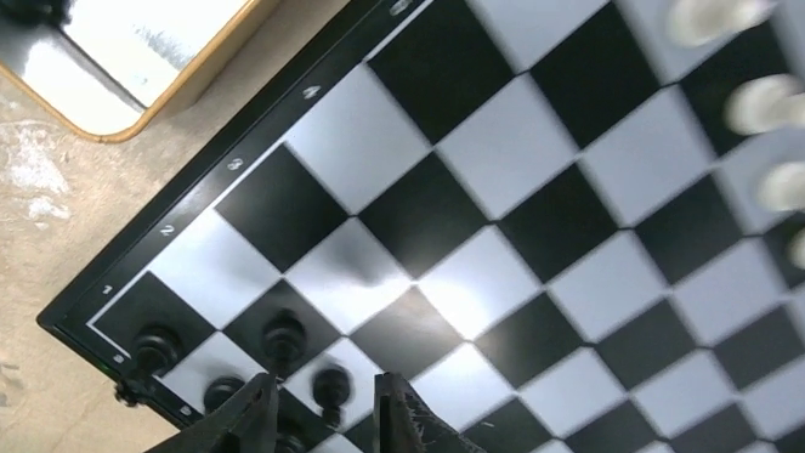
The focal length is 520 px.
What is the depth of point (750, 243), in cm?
17.5
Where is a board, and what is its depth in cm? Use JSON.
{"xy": [471, 193], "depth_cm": 16.5}
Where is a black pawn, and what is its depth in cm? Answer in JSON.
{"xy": [332, 385], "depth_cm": 19.1}
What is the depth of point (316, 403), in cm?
19.8
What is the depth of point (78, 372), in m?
0.21
